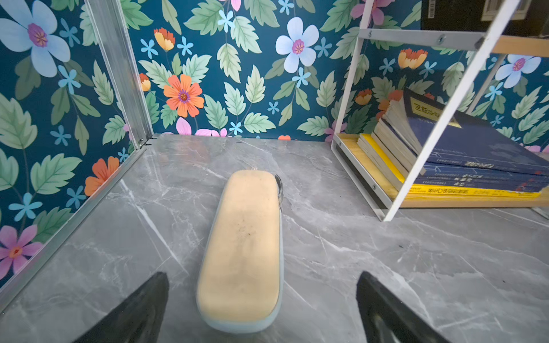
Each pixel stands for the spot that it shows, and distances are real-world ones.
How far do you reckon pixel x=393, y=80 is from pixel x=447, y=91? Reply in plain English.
Between pixel x=393, y=80 and pixel x=447, y=91, the distance is 14.3 cm.
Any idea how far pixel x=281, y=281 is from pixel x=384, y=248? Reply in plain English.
The straight-line distance between pixel x=281, y=281 and pixel x=384, y=248 is 15.3 cm.
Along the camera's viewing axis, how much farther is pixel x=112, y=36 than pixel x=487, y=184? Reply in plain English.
The front-to-back separation from pixel x=487, y=184 back to pixel x=112, y=36 is 9.8 cm.
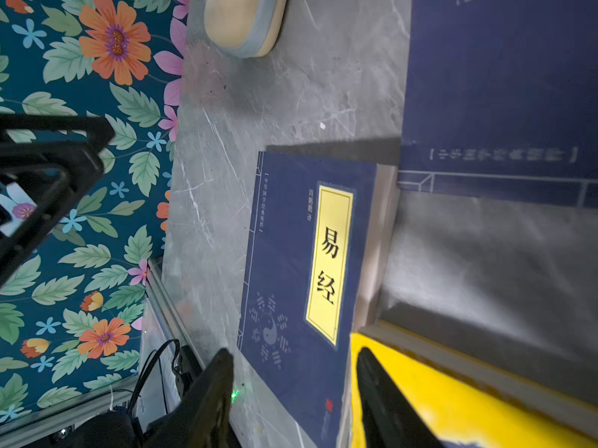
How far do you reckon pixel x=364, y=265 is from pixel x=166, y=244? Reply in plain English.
Between pixel x=364, y=265 and pixel x=166, y=244, the distance is 39.6 cm.
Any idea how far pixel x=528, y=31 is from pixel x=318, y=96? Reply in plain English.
The straight-line distance between pixel x=528, y=31 and pixel x=318, y=96 is 11.6 cm.
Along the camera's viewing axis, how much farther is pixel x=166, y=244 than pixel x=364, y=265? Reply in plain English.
The front-to-back separation from pixel x=364, y=265 back to pixel x=166, y=244 is 29.2 cm.
